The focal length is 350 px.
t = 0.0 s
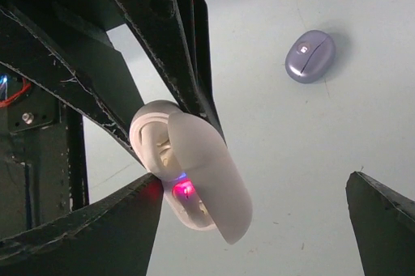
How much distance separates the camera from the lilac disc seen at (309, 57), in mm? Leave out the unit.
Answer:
388
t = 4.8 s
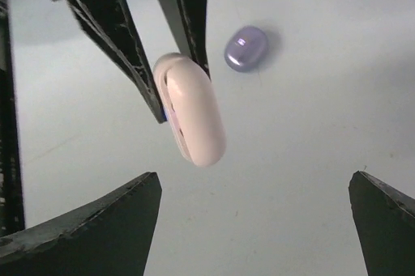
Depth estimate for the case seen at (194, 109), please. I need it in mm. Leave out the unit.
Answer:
180
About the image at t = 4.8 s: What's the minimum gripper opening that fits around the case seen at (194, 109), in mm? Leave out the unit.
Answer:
28
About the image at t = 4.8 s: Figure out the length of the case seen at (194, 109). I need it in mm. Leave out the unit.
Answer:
64
